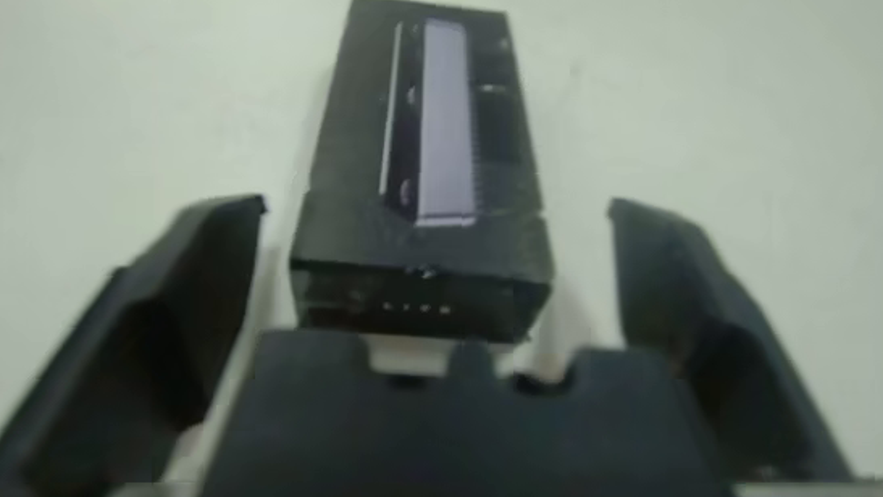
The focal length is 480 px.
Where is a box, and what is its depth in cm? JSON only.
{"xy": [420, 241], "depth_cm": 9.8}
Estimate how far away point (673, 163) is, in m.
0.17
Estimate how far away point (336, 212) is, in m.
0.10
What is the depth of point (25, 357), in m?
0.10
